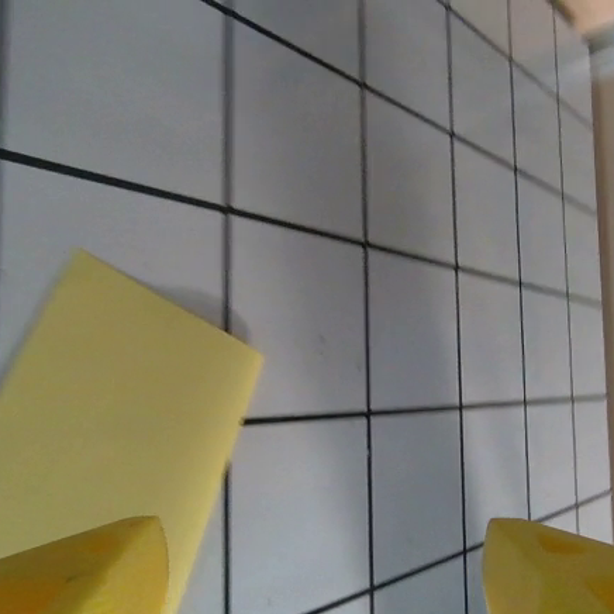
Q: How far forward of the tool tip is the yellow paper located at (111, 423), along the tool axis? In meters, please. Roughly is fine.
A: The yellow paper located at (111, 423) is 0.11 m ahead.
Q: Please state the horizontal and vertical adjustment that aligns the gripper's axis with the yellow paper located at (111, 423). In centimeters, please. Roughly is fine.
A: In the gripper frame, pointing the fingers straight at the yellow paper located at (111, 423) calls for a shift of 8 cm to the left and 5 cm down.
